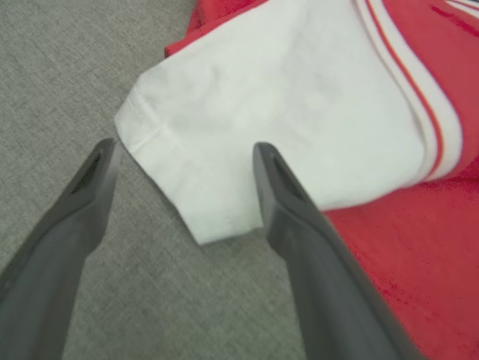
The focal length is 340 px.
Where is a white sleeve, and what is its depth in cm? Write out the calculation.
Position in the image: (281, 80)
Opposite edges: (153, 178), (386, 67)
Apparent size = √((386 - 153)² + (178 - 67)²) = 258 px
True size ≈ 9.7 cm
Distance from the camera = focal length × true size / apparent size = 340 × 9.7 / 258 = 12.8 cm
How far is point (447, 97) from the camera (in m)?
0.121
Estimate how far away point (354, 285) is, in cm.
6.2
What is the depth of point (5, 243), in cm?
12.0
